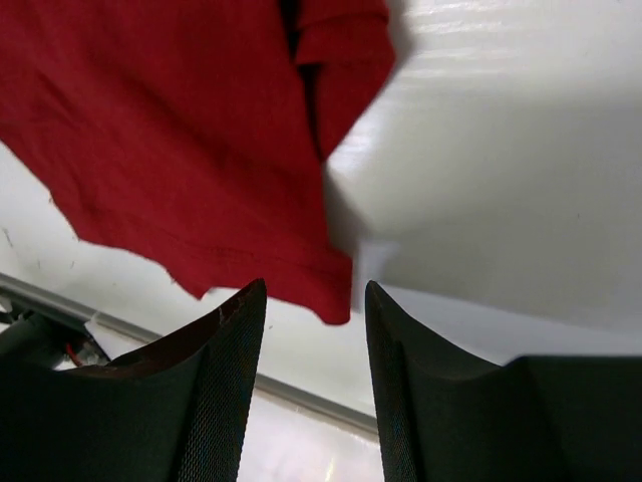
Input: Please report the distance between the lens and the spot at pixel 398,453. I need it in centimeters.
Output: 7.4 centimeters
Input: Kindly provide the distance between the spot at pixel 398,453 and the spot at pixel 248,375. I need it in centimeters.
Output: 5.7 centimeters
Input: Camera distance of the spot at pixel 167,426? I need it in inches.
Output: 2.4 inches
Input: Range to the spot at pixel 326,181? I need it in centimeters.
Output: 13.9 centimeters
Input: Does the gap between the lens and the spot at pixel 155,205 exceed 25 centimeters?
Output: No
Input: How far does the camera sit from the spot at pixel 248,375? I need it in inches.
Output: 4.6 inches
